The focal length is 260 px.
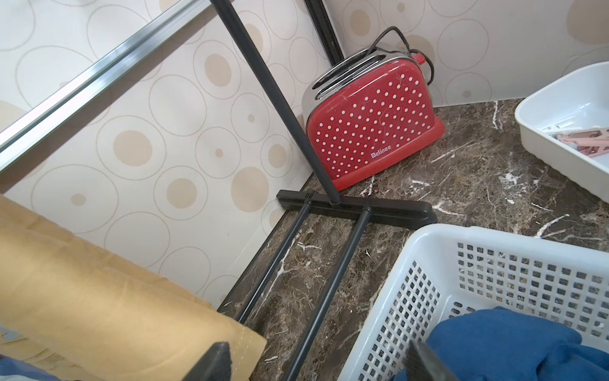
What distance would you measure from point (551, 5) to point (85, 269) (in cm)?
71.7

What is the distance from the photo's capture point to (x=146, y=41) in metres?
0.465

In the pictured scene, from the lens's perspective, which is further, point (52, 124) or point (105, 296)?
point (52, 124)

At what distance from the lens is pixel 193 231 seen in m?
0.571

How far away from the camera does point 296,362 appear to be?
1.226ft

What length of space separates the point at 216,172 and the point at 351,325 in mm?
407

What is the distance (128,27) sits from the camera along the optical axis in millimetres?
467

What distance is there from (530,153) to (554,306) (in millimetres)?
274

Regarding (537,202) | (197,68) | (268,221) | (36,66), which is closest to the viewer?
(537,202)

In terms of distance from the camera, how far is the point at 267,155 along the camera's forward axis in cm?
67.8

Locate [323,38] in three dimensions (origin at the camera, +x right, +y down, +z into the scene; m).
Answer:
(0.055, -0.391, 0.745)

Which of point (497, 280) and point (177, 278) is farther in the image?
point (177, 278)

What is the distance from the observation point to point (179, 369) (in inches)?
5.26

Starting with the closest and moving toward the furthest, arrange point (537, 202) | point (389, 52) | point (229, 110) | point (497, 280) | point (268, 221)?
point (497, 280) < point (537, 202) < point (389, 52) < point (229, 110) < point (268, 221)

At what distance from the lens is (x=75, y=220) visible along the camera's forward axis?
44.1cm

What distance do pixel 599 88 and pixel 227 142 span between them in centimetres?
67.7

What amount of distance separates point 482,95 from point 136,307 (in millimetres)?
761

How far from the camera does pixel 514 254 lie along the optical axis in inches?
10.12

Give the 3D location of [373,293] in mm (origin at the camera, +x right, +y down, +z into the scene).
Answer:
(114, 158, 414)

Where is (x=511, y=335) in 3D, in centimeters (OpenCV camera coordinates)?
(18.6, 12.2, 21.7)

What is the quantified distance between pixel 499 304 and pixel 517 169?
236mm

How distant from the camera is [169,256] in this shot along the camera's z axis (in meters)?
0.542

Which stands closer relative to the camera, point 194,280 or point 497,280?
point 497,280
